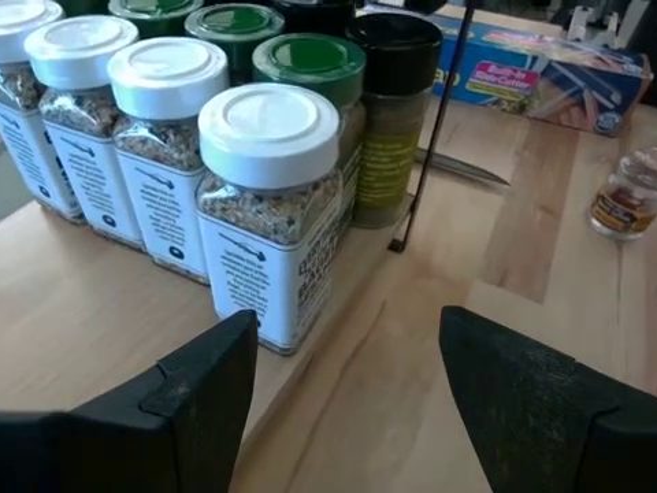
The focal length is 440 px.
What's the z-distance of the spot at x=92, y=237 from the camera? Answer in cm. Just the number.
24.3
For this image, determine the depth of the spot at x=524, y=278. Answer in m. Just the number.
0.303
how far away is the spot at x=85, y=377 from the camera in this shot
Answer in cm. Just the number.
18.7
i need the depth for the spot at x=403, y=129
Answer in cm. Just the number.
21.9
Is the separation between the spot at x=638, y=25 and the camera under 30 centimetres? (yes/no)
no
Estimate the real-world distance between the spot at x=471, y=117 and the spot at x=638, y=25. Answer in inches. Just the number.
7.6
